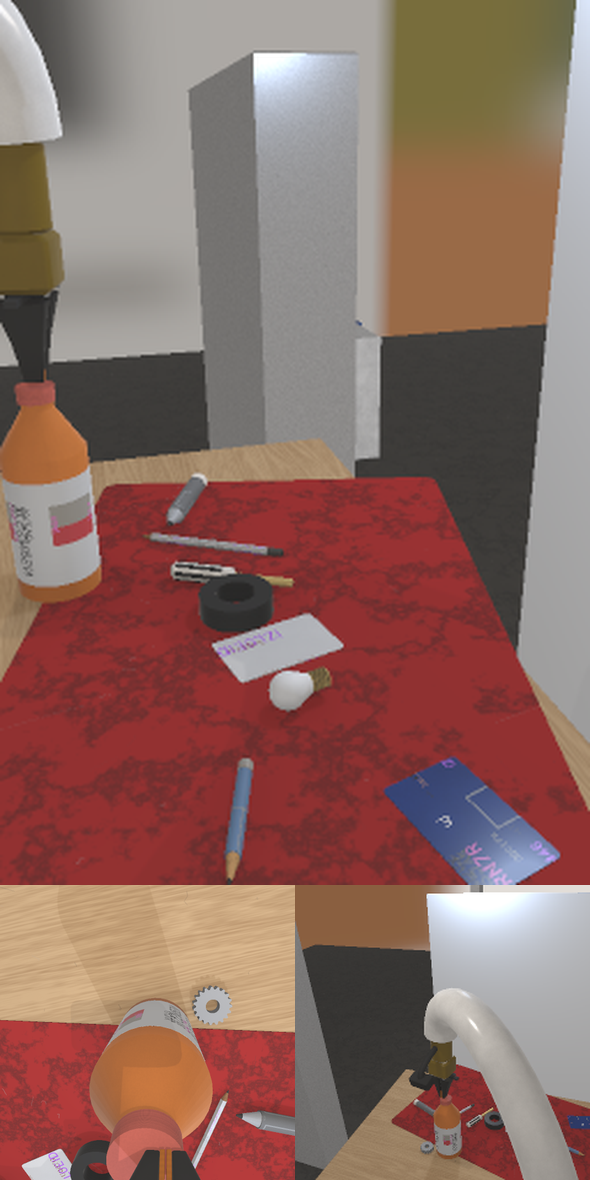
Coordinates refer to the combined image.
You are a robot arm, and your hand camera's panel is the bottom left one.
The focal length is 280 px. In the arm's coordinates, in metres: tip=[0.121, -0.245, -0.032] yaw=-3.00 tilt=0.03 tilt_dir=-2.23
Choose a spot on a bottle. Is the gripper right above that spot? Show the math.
Bottle: at (150, 1085)
Where the gripper would land: (165, 1162)
Offset right in the image ≈ -0.008 m
Offset up in the image ≈ 0.018 m
Image right, in the arm's axes = (cos(yaw), sin(yaw)) = (cos(-3.00), sin(-3.00)) = (-0.990, -0.141)
Image up, in the arm's axes = (-sin(yaw), cos(yaw)) = (0.141, -0.990)
Move = offset right × image right + offset up × image up = -0.008 × (-0.990, -0.141) + 0.018 × (0.141, -0.990) = (0.010, -0.017) m
New position = tip + move = (0.121, -0.245) + (0.010, -0.017) = (0.131, -0.262) m
Length of the move = √(0.010² + (-0.017)²) = 0.01972 m
Lined up (within 0.02 m)? 0.01972 < 0.02, so yes
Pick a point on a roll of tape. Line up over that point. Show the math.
Roll of tape: at (89, 1156)
Where the gripper would land: (165, 1162)
Offset right in the image ≈ -0.077 m
Offset up in the image ≈ -0.132 m (as if seen from straight overhead; perspective puts the point's pixel above the landing spot)
Image right, in the arm's axes = (cos(yaw), sin(yaw)) = (cos(-3.00), sin(-3.00)) = (-0.990, -0.141)
Image up, in the arm's axes = (-sin(yaw), cos(yaw)) = (0.141, -0.990)
Move = offset right × image right + offset up × image up = -0.077 × (-0.990, -0.141) + (-0.132) × (0.141, -0.990) = (0.058, 0.142) m
New position = tip + move = (0.121, -0.245) + (0.058, 0.142) = (0.179, -0.103) m
Length of the move = √(0.058² + 0.142²) = 0.153 m
Lined up already (within 0.02 m)? 0.153 ≥ 0.02, so no
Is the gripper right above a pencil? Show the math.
Pencil: at (210, 1129)
Where the gripper would land: (165, 1162)
Offset right in the image ≈ 0.051 m
Offset up in the image ≈ -0.105 m (as if seen from straight overhead; perspective puts the point's pixel above the landing spot)
Image right, in the arm's axes = (cos(yaw), sin(yaw)) = (cos(-3.00), sin(-3.00)) = (-0.990, -0.141)
Image up, in the arm's axes = (-sin(yaw), cos(yaw)) = (0.141, -0.990)
Move = offset right × image right + offset up × image up = 0.051 × (-0.990, -0.141) + (-0.105) × (0.141, -0.990) = (-0.065, 0.097) m
New position = tip + move = (0.121, -0.245) + (-0.065, 0.097) = (0.056, -0.148) m
Length of the move = √((-0.065)² + 0.097²) = 0.117 m
Lined up (within 0.02 m)? 0.117 ≥ 0.02, so no
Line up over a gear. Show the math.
Gear: at (219, 1009)
Where the gripper would land: (165, 1162)
Offset right in the image ≈ 0.051 m
Offset up in the image ≈ 0.026 m
Image right, in the arm's axes = (cos(yaw), sin(yaw)) = (cos(-3.00), sin(-3.00)) = (-0.990, -0.141)
Image up, in the arm's axes = (-sin(yaw), cos(yaw)) = (0.141, -0.990)
Move = offset right × image right + offset up × image up = 0.051 × (-0.990, -0.141) + 0.026 × (0.141, -0.990) = (-0.047, -0.033) m
New position = tip + move = (0.121, -0.245) + (-0.047, -0.033) = (0.074, -0.278) m
Length of the move = √((-0.047)² + (-0.033)²) = 0.057 m
Lined up already (within 0.02 m)? 0.057 ≥ 0.02, so no
